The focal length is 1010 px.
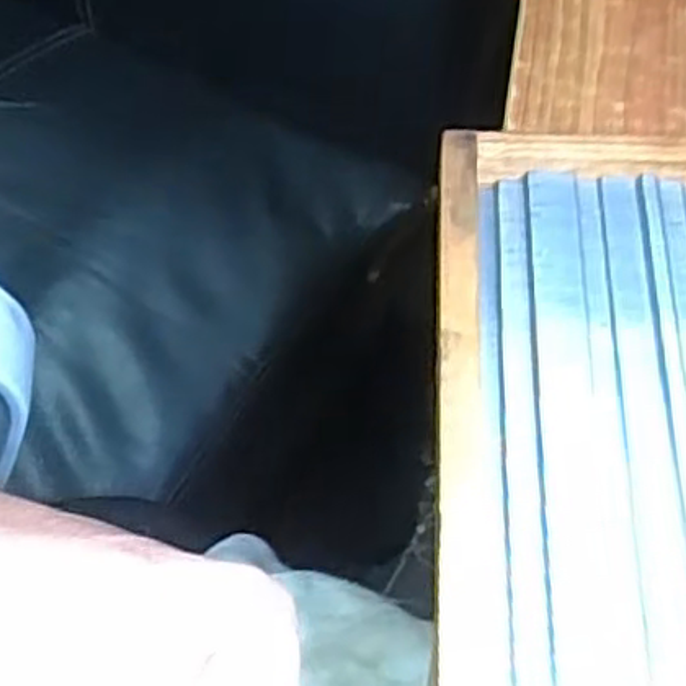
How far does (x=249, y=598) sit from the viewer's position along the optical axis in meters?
0.230

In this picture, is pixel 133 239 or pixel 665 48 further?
pixel 133 239

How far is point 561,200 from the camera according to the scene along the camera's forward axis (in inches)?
13.35

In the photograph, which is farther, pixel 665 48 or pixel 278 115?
pixel 278 115

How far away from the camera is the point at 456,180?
0.334 meters

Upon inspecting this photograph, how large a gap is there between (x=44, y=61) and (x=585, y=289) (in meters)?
0.692

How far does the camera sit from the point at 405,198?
0.802m

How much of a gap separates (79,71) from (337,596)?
0.562m

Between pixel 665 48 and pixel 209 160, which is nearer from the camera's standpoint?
pixel 665 48

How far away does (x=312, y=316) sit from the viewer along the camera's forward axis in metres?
0.771

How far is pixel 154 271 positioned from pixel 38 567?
0.561m

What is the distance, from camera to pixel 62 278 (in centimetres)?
75.8

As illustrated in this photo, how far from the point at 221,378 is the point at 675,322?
0.464 metres

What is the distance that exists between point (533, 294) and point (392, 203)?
491mm

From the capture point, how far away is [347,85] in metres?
0.811

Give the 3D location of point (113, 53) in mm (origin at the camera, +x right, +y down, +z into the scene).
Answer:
(-206, -260, 880)

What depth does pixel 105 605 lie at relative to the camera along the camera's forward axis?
0.717ft

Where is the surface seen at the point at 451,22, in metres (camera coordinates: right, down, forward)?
(0.084, -0.249, 0.767)

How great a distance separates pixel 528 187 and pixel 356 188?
18.71 inches

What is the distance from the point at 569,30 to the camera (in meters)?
0.398

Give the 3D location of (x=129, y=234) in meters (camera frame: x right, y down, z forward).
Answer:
(-0.165, -0.085, 0.770)
